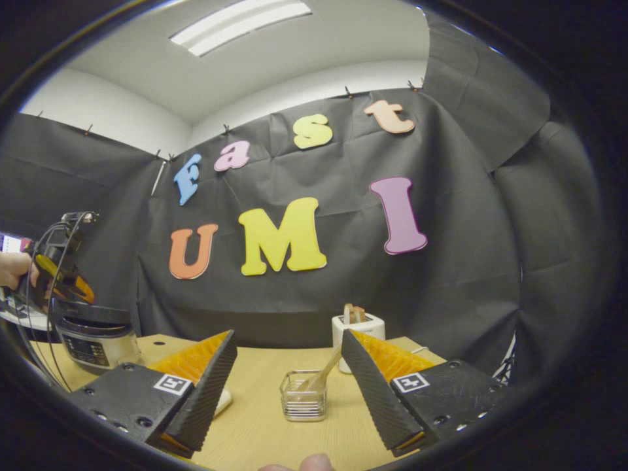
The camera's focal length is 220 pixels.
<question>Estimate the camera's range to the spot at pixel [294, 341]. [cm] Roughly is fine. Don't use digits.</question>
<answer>Seventy centimetres.</answer>
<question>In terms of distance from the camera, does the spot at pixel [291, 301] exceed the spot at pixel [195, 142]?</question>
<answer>No.</answer>
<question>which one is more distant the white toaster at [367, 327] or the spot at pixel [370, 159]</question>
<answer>The spot at pixel [370, 159].</answer>
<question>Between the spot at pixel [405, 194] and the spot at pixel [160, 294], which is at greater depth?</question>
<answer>The spot at pixel [160, 294].</answer>
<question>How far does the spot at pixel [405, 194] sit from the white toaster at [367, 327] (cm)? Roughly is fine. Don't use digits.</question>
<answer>Fifty-three centimetres.</answer>
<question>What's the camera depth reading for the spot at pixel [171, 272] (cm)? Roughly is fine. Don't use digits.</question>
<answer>Ninety-three centimetres.</answer>
